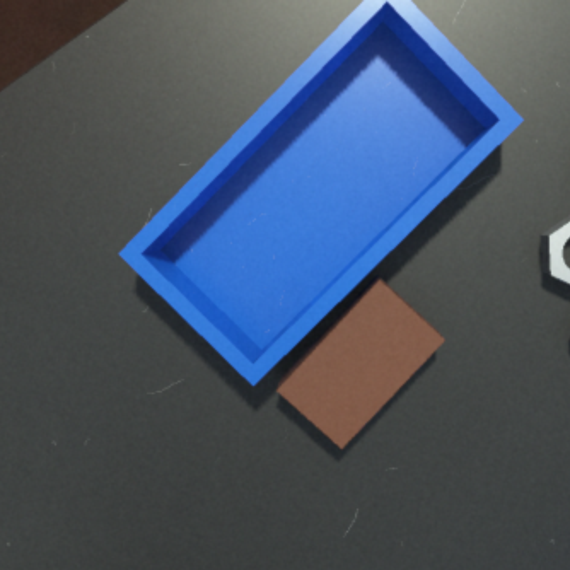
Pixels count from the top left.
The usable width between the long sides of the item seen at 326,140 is 8.5 centimetres.
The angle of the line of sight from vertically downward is 7 deg.
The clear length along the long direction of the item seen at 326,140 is 18.5 centimetres.
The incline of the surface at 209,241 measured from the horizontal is 0 deg.
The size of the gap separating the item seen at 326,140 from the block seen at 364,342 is 0.8 centimetres.
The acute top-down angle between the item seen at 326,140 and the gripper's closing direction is 46 deg.
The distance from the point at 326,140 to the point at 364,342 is 11.9 centimetres.
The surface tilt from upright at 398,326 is 90 deg.
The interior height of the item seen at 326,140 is 4.5 centimetres.
